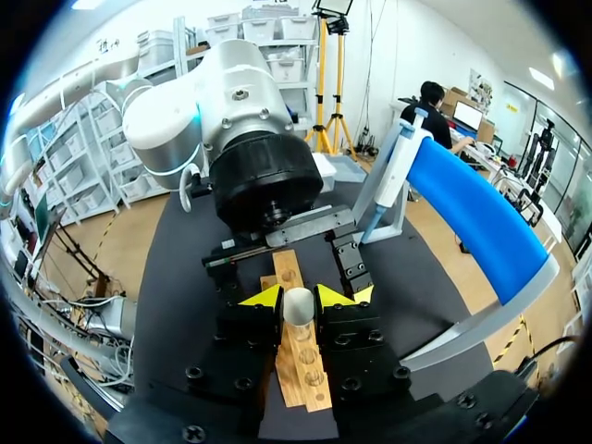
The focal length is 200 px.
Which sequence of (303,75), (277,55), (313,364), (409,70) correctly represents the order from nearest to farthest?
(313,364), (277,55), (303,75), (409,70)

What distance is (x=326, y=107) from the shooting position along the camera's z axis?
205.7 cm

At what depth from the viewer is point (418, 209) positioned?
1.648 meters

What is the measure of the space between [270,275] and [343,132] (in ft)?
7.775

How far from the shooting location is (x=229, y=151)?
93 mm

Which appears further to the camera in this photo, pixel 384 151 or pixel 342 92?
pixel 342 92

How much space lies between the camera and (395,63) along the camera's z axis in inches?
69.49

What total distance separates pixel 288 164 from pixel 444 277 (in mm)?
433

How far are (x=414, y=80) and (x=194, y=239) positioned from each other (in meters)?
3.179

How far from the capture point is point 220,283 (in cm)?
14.8

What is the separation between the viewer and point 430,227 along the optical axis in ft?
4.829

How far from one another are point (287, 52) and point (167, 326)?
1699 mm

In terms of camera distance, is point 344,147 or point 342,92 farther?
point 344,147

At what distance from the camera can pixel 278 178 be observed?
0.091 m

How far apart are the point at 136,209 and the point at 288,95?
2.210 meters

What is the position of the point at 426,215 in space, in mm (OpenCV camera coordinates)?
(1213, -9, 1585)

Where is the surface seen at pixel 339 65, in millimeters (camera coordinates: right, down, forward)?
(379, -1428, 1416)

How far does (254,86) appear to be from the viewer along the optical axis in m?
0.153

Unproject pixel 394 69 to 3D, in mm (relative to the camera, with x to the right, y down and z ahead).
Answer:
(1265, -1955, 1833)

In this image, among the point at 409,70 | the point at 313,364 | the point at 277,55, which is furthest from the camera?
the point at 409,70

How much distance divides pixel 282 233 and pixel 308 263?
0.252 metres

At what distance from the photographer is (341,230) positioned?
0.159 m

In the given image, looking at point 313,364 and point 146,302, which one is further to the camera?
point 146,302
